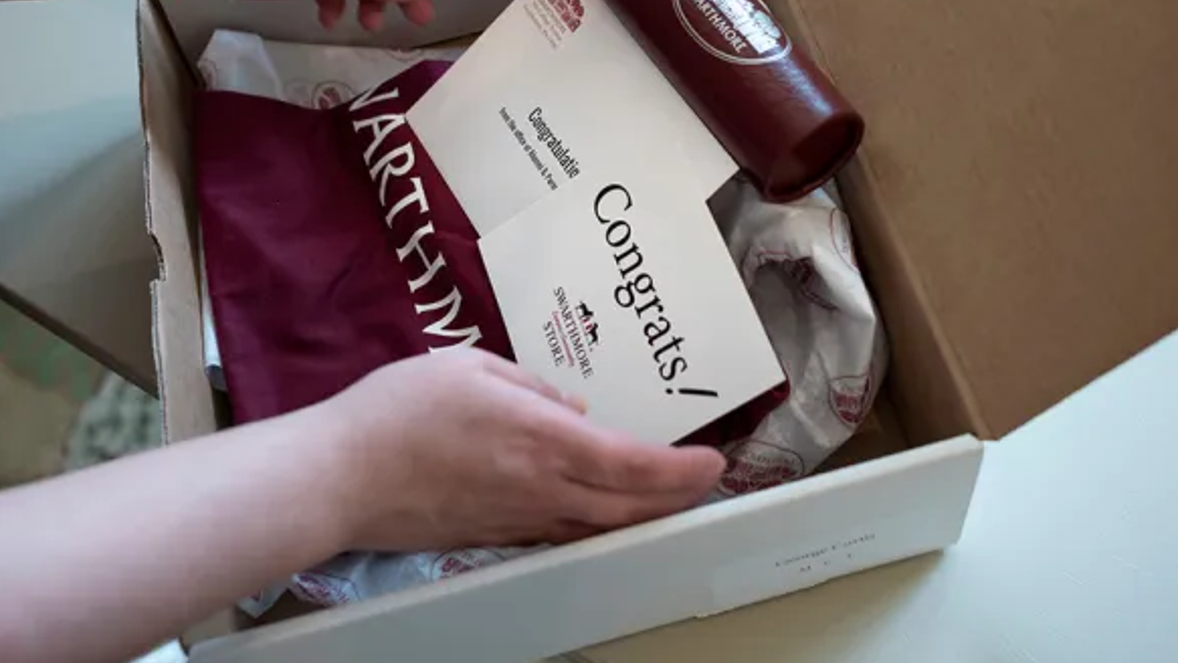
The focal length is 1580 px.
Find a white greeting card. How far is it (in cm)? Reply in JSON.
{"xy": [554, 104], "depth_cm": 79.5}
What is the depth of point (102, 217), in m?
0.881
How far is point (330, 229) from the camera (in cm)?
81.3
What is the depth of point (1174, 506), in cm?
72.9
